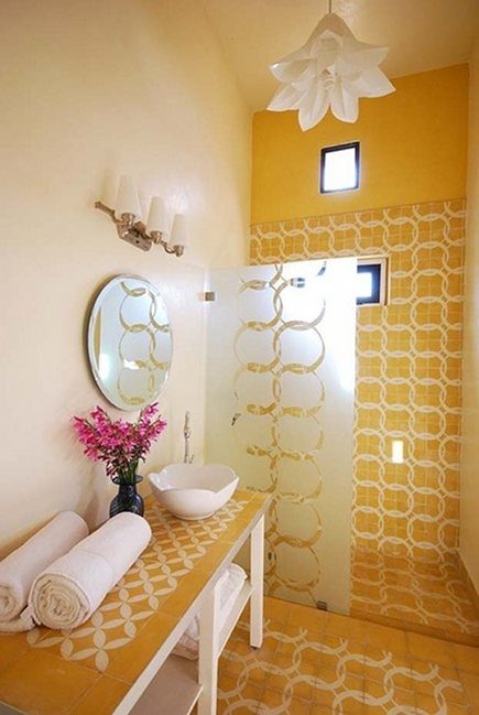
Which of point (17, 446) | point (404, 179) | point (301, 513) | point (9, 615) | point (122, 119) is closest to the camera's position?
point (9, 615)

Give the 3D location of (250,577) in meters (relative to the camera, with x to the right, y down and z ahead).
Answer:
(0.05, 1.03, 1.66)

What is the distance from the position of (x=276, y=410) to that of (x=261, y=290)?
0.71 m

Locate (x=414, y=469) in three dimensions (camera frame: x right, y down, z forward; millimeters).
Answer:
(1222, 784, 2463)

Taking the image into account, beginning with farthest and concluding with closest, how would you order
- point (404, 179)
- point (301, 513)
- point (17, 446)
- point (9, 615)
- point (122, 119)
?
point (404, 179)
point (301, 513)
point (122, 119)
point (17, 446)
point (9, 615)

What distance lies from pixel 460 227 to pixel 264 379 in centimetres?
168

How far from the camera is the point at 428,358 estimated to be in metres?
2.43

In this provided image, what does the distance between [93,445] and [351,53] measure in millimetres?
1729

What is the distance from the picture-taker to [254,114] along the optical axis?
2877mm

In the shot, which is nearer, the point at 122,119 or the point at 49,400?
the point at 49,400

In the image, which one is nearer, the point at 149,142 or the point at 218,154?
the point at 149,142

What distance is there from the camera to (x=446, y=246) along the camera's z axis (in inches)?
94.0

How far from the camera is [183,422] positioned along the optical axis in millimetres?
1960

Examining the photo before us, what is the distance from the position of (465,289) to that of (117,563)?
8.12 feet

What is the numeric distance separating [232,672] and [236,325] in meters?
1.68

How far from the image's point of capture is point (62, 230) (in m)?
1.16

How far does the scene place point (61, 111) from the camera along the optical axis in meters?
1.15

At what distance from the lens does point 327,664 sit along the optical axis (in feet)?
5.18

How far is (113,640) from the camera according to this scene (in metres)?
0.79

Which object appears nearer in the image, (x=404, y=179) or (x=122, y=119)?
(x=122, y=119)

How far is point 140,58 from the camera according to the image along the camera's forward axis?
154 centimetres

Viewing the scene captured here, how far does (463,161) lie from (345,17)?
1.16m

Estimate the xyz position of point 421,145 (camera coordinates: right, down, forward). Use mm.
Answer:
(1265, -1472, 2457)
